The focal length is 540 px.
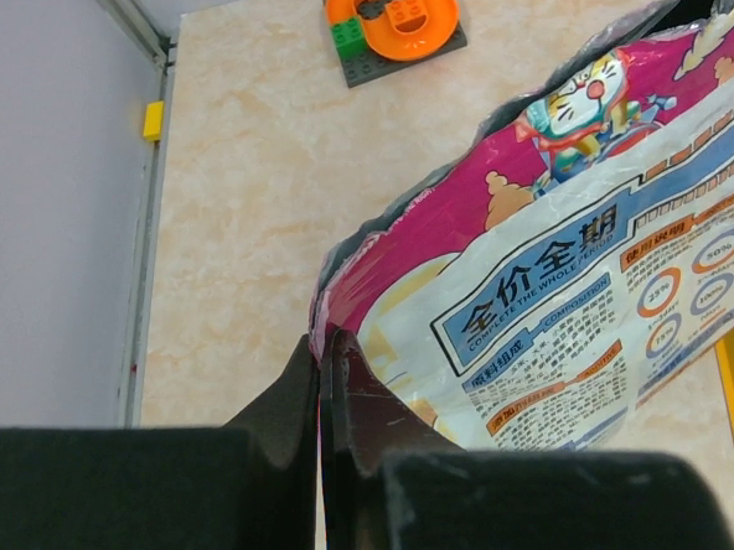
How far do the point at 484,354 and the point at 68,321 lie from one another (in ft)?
1.490

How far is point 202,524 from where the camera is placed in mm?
30

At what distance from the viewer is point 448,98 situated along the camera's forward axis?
53.6 centimetres

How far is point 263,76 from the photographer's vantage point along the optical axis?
1.962ft

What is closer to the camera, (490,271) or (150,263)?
(490,271)

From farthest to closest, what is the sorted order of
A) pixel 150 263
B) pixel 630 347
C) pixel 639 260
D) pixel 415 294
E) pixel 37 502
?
pixel 150 263 → pixel 630 347 → pixel 639 260 → pixel 415 294 → pixel 37 502

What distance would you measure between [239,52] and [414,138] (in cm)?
25.2

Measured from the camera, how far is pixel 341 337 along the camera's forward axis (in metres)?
0.137

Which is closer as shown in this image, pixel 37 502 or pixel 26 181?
pixel 37 502

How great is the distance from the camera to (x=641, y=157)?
16.3cm

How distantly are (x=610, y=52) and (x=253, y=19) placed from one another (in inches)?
23.30

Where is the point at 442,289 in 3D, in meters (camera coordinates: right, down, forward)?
(0.021, 0.004, 0.156)

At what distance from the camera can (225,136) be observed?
58.1 centimetres

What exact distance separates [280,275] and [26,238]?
23.2 centimetres

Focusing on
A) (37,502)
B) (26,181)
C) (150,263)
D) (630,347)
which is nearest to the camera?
(37,502)

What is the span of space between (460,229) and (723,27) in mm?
87

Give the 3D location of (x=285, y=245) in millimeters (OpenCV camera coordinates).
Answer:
(-80, -28, 517)

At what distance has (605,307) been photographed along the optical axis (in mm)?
208

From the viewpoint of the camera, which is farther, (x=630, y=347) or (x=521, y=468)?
(x=630, y=347)

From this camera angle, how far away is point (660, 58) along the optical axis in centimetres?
14.2

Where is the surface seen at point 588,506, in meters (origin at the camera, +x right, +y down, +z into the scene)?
(0.013, 0.014, 0.032)

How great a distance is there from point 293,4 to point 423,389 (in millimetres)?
584

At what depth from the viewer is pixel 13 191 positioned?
1.477 ft
